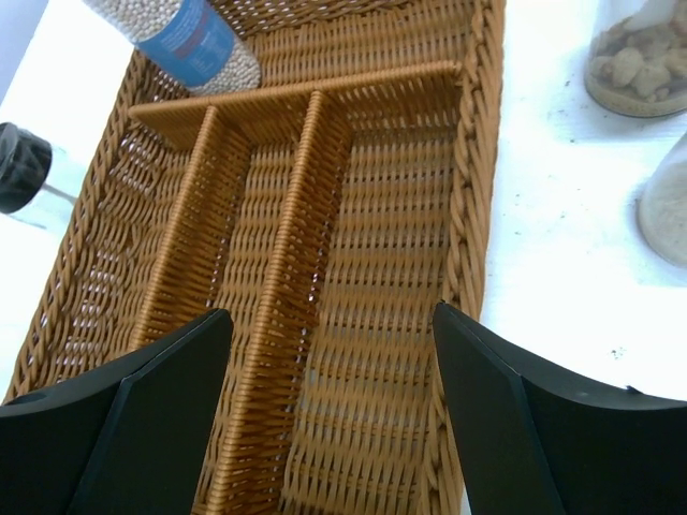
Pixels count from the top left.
From the camera, how far is point 409,422, in inches? Use a full sentence.
=> In this image, the depth of point 409,422 is roughly 8.8 inches.
Which is nearer to us in this shot, point 206,126 or point 569,300? Use a full sentence.
=> Of point 206,126 and point 569,300, the camera is closer to point 569,300.
Point 59,132 — depth, in inches? Tell me briefly.
=> The depth at point 59,132 is 19.0 inches.
